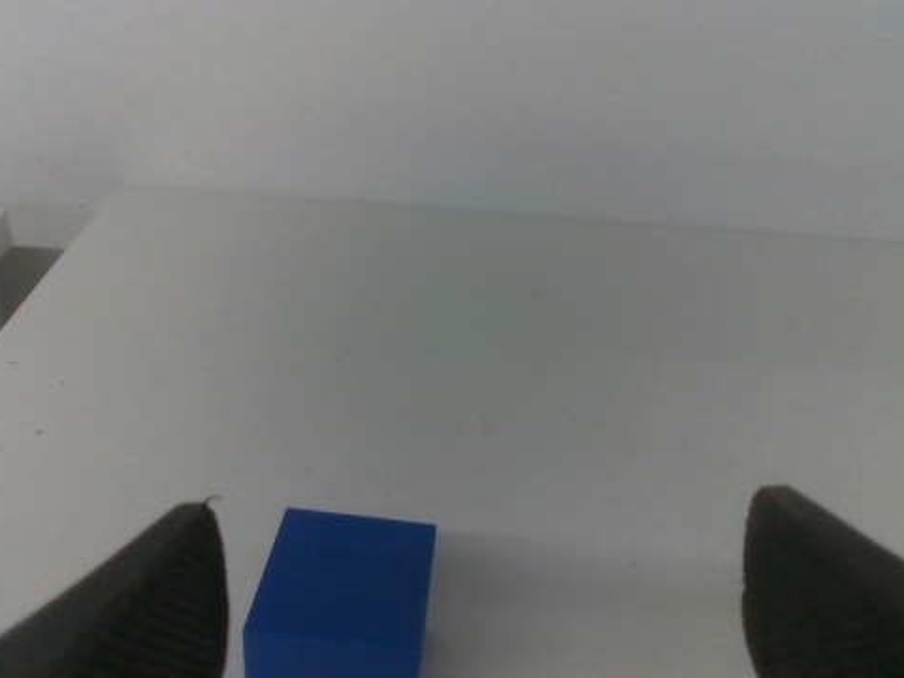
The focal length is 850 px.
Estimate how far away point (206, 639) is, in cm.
10.9
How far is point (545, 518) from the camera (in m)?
0.36
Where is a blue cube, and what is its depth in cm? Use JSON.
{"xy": [339, 594], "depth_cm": 25.6}
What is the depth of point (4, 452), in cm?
37.1
